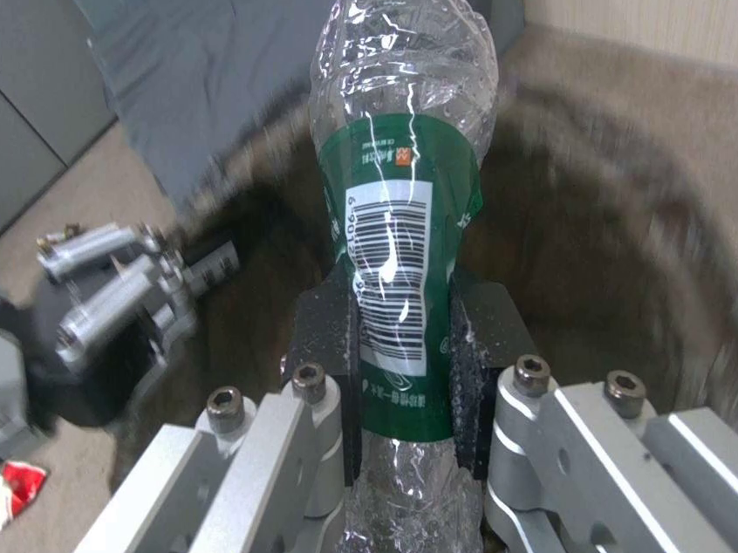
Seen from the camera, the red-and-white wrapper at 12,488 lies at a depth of 35.7 inches.
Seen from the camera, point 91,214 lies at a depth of 58.5 inches.
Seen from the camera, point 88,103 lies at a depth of 67.7 inches.
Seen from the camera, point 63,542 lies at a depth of 31.0 inches.
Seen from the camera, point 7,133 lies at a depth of 63.7 inches.
